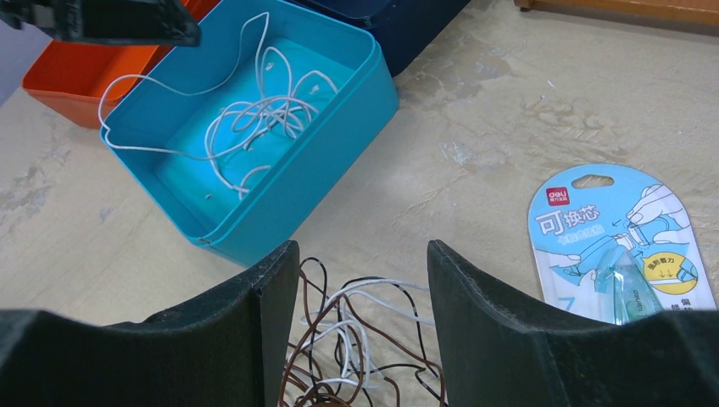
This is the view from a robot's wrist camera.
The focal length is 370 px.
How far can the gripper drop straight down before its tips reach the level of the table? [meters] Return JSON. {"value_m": 0.091}
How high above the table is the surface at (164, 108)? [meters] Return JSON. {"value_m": 0.030}
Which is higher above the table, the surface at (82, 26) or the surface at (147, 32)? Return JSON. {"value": "surface at (82, 26)"}
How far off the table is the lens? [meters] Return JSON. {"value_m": 0.225}
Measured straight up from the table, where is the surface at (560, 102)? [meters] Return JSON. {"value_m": 0.000}
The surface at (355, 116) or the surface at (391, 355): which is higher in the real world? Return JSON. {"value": "surface at (355, 116)"}
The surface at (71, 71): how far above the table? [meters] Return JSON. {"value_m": 0.031}
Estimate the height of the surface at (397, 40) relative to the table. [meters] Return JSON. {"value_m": 0.030}
